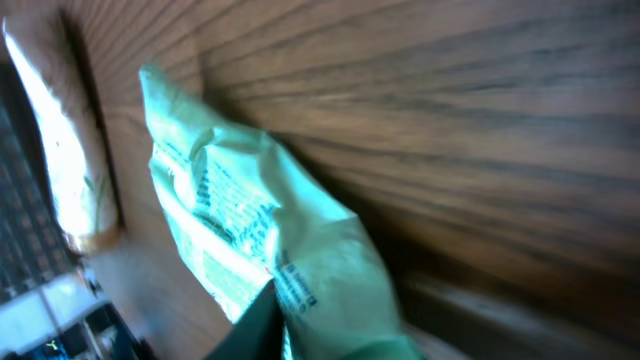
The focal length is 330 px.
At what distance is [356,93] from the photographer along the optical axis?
0.268ft

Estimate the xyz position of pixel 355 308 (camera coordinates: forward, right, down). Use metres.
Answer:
(0.071, 0.008, 0.028)

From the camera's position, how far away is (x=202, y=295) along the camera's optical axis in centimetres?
21.8

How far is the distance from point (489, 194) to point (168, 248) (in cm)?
23.2

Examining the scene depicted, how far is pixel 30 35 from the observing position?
0.216 metres

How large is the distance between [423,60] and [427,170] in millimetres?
24

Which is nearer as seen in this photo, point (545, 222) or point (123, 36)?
point (545, 222)

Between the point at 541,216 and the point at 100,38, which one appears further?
the point at 100,38

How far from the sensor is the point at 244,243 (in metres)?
0.098

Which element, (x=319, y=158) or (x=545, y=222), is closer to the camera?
(x=545, y=222)

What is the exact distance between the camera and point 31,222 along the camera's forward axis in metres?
0.488

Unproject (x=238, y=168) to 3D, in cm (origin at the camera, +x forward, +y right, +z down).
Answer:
(9.7, -2.3, -0.3)

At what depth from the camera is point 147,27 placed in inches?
6.05

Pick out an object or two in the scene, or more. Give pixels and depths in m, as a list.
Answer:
- crinkled teal packet [250, 230]: 0.094 m

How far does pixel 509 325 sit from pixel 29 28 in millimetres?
308

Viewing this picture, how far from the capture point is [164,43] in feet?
0.480

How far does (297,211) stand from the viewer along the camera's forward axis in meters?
0.087

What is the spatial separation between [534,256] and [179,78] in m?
0.147
